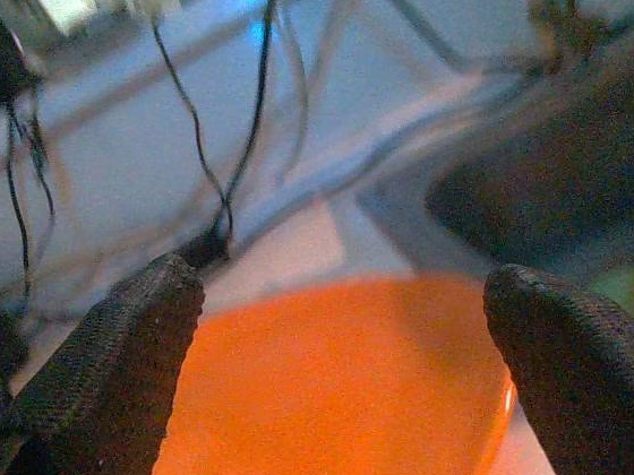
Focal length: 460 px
**Question:** How far would I have to move to get from the point at [246, 270] to the point at [53, 89] in a straight line (mm)?
**Answer:** about 267 mm

**Question:** What's the depth of the point at [293, 54] in this frame (mm)?
**Answer:** about 470 mm

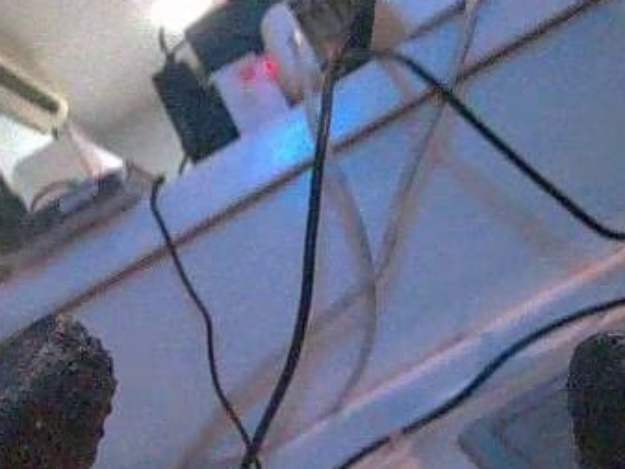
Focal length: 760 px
**Question:** How far would I have to move to get from the point at [279, 62] to the point at [395, 373] in a straight line (mm)?
**Answer:** about 241 mm

**Question:** What's the depth of the point at [592, 214] in this frame (mm)?
**Answer:** about 531 mm

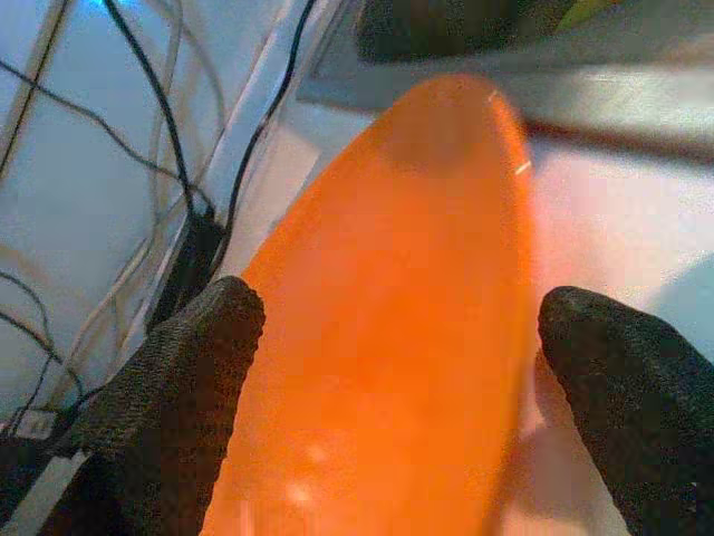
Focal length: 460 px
**Question:** How far would I have to move to get from the point at [669, 513] to the point at [307, 172] in a straight line (mm)?
**Answer:** about 302 mm

**Question:** What's the depth of the point at [307, 172] in this frame (mm)?
**Answer:** about 332 mm

